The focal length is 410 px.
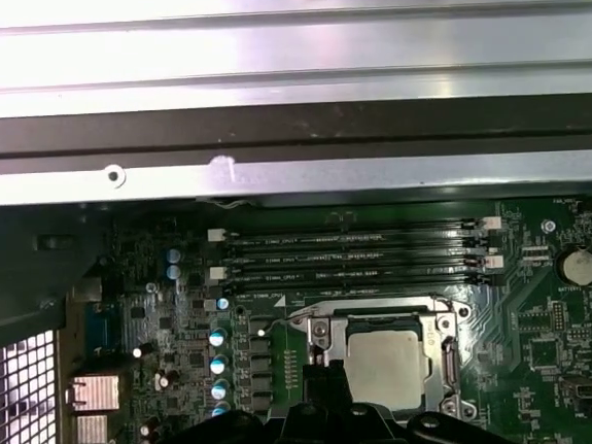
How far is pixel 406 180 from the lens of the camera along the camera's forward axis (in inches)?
3.30

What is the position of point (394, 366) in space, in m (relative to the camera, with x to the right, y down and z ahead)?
(0.054, 0.078, 0.221)

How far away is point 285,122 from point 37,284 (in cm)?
12.7

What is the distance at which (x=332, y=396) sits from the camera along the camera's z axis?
125 millimetres

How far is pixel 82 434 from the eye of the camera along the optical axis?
7.96 inches

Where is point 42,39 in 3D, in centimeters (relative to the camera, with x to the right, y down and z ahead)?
(-16.1, -11.6, 25.9)

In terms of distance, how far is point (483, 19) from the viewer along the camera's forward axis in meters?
0.26

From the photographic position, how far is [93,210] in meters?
0.18

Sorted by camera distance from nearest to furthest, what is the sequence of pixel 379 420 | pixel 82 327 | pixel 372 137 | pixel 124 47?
1. pixel 372 137
2. pixel 379 420
3. pixel 82 327
4. pixel 124 47

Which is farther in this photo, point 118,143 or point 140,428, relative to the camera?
point 140,428

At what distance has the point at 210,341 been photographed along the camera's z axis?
22.3 cm

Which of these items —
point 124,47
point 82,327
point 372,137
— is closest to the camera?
point 372,137

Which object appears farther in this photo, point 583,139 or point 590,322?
point 590,322

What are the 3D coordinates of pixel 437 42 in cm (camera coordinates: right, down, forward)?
(9.0, -11.5, 25.9)

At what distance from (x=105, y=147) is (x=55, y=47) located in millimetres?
229

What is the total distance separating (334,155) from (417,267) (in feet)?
0.53

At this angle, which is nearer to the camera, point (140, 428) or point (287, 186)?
point (287, 186)

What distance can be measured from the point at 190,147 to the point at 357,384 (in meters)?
0.18

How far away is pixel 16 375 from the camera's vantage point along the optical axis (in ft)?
0.56

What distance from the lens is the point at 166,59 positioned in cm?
26.0

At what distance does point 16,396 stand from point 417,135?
0.618 ft

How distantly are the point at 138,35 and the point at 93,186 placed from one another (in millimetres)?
215

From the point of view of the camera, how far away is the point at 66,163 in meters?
0.09
